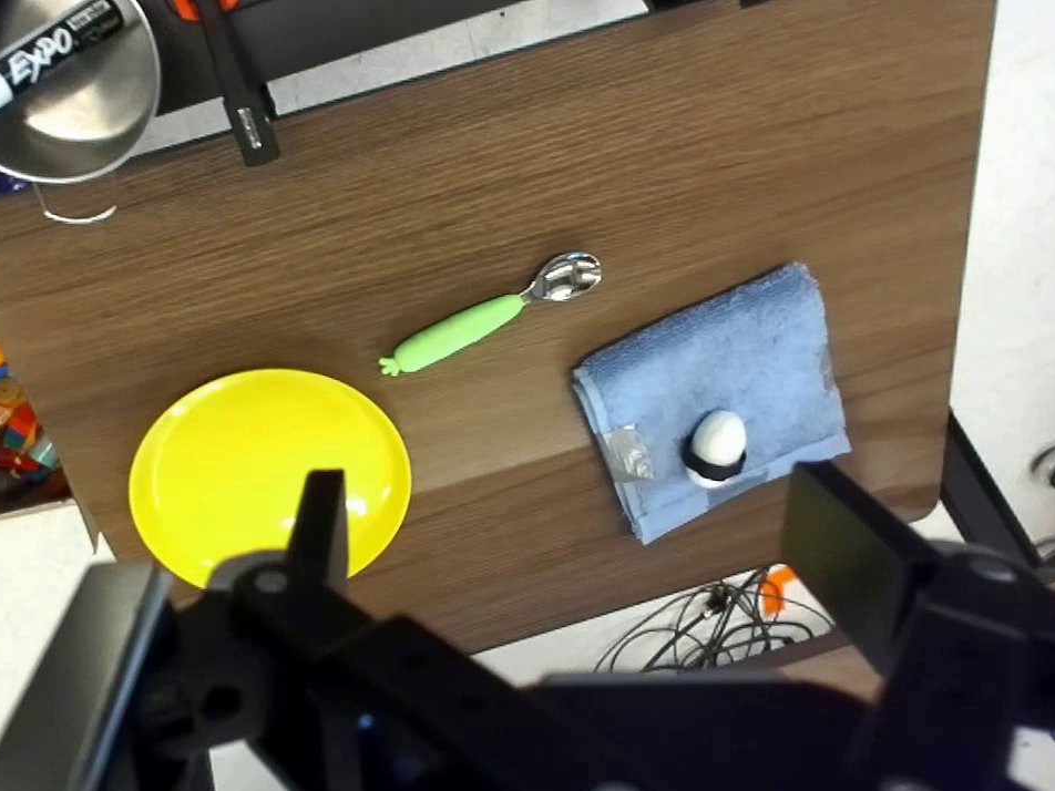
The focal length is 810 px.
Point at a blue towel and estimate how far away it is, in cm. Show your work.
Position in the image: (712, 360)
Endpoints: (602, 456), (829, 352)
Size in pixels = sqrt((829 - 602)^2 + (456 - 352)^2) = 250 px
Real size ≈ 17.3 cm
Depth = focal length * real size / size in pixels = 810 * 17.3 / 250 = 56.1 cm
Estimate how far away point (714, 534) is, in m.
0.666
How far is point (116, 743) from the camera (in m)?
0.084
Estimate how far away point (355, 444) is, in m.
0.555
